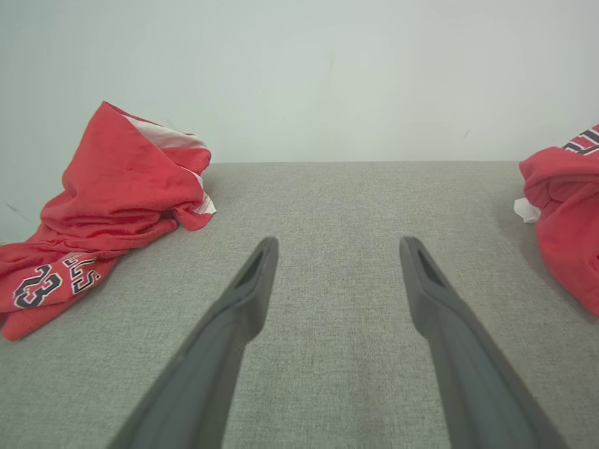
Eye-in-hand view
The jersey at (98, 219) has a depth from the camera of 274 mm.
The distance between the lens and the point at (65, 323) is 233 mm.
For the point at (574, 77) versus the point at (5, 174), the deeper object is the point at (5, 174).
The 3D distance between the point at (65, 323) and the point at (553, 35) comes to 778 mm.
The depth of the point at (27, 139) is 685 mm.
